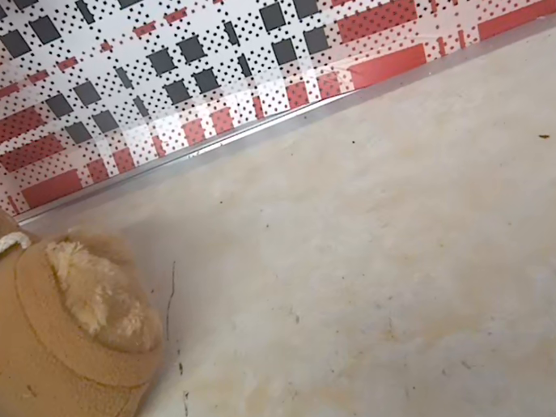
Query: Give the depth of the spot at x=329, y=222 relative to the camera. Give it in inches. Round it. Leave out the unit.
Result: 16
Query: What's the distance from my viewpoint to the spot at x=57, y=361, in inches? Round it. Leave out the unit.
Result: 11
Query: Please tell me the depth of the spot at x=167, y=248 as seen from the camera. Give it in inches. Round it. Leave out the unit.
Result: 17
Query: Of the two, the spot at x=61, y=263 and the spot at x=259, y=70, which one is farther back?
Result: spot at x=259, y=70
